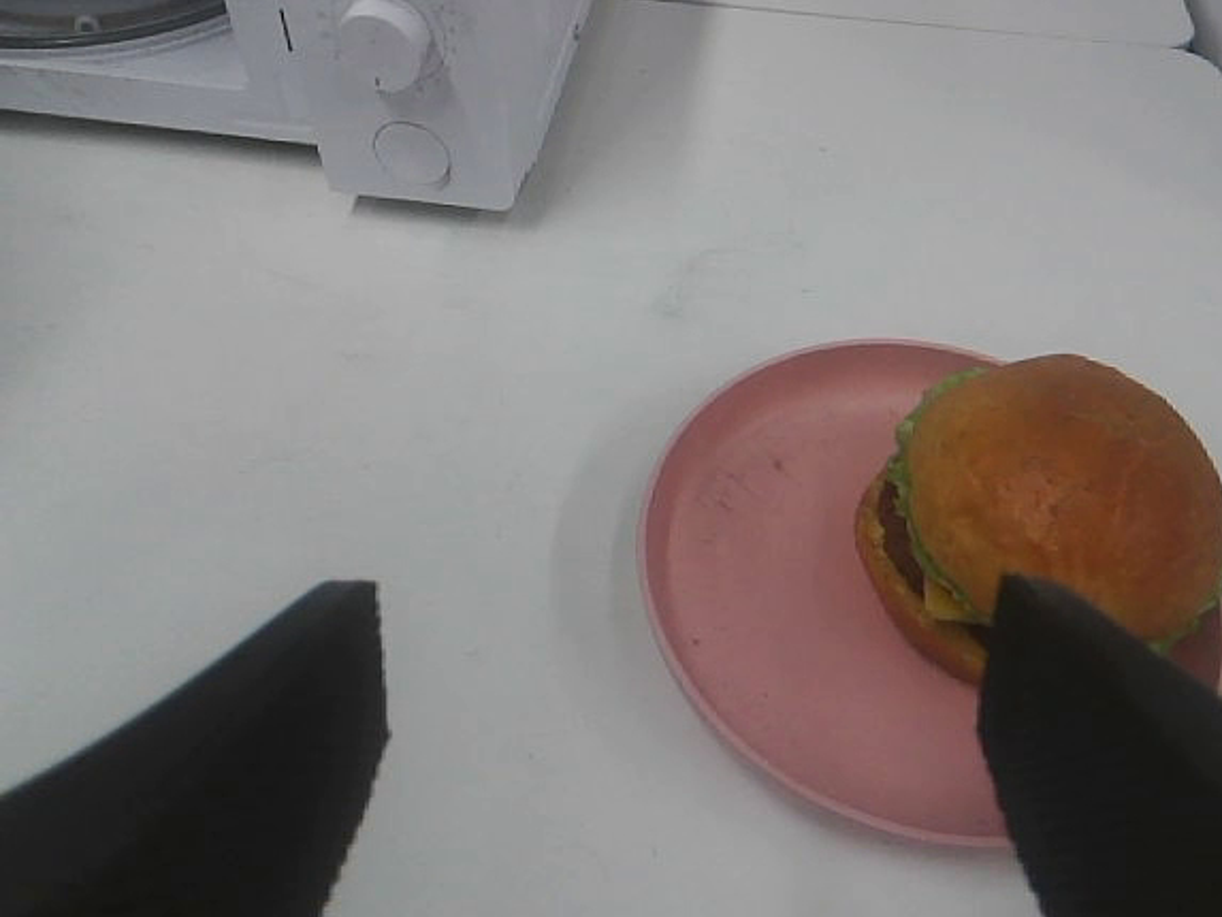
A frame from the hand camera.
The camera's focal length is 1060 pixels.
Query: From the camera's point of view, does the round button near (414, 156) need to move closer or farther to get to the burger near (1046, 465)?
a: closer
b: farther
Result: a: closer
Query: Compared to the microwave near (395, 39), does the pink plate near (779, 645) lie to the left or the right in this wrist-camera image?
a: right
b: left
Result: a: right
Query: Getting the burger near (1046, 465) to the microwave near (395, 39) means moving it which way on screen, right or left?
a: right
b: left
Result: b: left
Query: Given the round button near (414, 156), is the burger near (1046, 465) left or right of it in the image?
a: left
b: right
Result: b: right
Query: Is the round button near (414, 156) slimmer than 49 mm?
a: No
b: Yes
Result: b: Yes
Query: Considering only the image's vertical axis, to reach the pink plate near (779, 645), which way does the microwave near (395, 39) need to move?
a: up
b: down
Result: b: down
